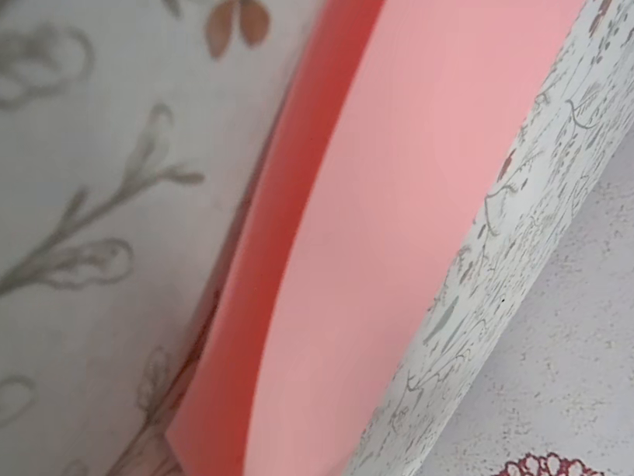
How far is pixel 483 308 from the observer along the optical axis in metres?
0.37

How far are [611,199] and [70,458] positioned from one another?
2.479 feet

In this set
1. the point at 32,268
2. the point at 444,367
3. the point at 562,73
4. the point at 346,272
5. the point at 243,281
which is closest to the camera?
the point at 32,268

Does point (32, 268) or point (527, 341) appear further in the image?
point (527, 341)

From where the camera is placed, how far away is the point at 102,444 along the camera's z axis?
0.218ft

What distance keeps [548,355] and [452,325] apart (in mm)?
474

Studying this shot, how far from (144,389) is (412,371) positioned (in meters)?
0.20

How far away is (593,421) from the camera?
2.200ft

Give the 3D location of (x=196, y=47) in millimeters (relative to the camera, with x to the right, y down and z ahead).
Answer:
(-12, -17, 52)

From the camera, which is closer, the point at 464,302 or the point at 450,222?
the point at 450,222

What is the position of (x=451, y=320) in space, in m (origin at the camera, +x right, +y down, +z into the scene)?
(0.065, 0.040, 0.273)

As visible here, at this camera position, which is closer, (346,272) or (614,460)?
(346,272)

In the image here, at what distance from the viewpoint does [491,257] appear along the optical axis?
277mm

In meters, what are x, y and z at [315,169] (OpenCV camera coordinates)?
(-0.001, -0.009, 0.074)

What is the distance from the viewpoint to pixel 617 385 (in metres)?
0.67

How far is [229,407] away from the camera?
0.263 feet

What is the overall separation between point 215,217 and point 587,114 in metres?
0.30

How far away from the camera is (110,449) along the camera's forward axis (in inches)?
2.70

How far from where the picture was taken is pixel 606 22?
228 millimetres

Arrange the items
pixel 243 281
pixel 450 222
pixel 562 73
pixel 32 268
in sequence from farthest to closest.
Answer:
pixel 562 73, pixel 450 222, pixel 243 281, pixel 32 268

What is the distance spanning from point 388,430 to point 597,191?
0.55 m

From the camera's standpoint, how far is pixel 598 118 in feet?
1.20

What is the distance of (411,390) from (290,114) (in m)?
0.24
